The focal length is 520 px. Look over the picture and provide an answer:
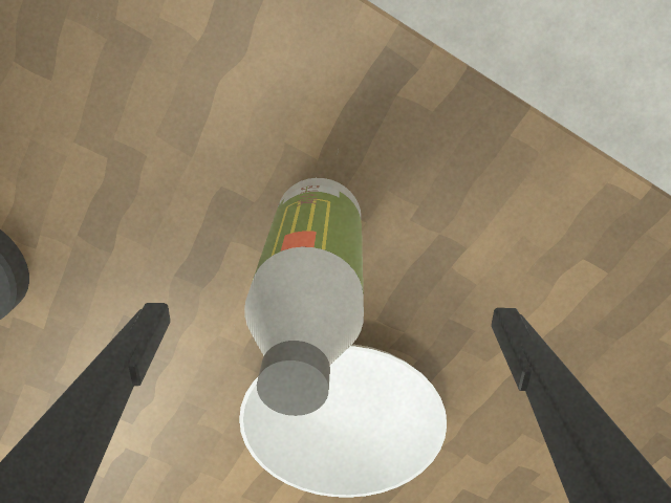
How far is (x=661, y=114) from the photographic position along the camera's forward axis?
3.950 feet

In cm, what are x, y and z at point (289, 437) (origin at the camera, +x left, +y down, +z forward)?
(4.0, 16.1, 45.1)

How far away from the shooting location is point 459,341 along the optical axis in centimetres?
41.4

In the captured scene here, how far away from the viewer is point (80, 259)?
0.391 m

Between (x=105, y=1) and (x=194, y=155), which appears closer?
(x=105, y=1)

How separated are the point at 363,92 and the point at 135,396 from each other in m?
0.323

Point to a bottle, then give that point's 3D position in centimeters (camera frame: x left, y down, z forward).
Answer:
(306, 294), at (1.3, 2.0, 23.8)

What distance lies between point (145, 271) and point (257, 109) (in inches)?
6.09

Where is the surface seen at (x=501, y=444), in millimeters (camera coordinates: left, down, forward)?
(-149, 173, 466)

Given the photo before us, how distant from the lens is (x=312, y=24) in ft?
1.019

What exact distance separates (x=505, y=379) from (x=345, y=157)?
9.13 inches

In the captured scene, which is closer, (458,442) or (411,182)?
(411,182)

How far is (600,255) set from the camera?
14.76 inches

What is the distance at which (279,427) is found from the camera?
445mm

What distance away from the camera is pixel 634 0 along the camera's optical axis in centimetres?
109.7

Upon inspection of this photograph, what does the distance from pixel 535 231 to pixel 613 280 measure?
2.97 inches

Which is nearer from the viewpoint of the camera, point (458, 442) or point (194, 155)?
point (194, 155)

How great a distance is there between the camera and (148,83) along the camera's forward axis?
0.330 m

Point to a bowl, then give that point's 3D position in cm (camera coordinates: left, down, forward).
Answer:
(352, 429), at (-1.5, 15.6, 45.7)
